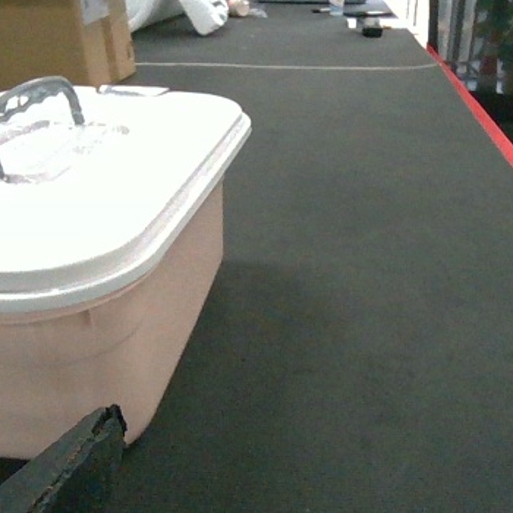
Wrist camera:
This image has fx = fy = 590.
<question>sideways offset the box @ (22, 323) vs gripper
(in inches) Round it. Say it as you would aloud.</question>
<answer>five inches left</answer>
<question>From the jaws, how far left or right is the grey handle @ (22, 96)? (in inches) Round it. Say it as you would aloud.</question>
<answer>eight inches left</answer>
<question>how far do I still have to push forward to be even with the box @ (22, 323)
(in inches) Round it. Say it as you would aloud.</question>
<answer>six inches</answer>
<question>What's the approach distance from the fingertips to the grey handle @ (22, 96)? (in inches) Round it. Say it as you would aloud.</question>
<answer>twelve inches</answer>
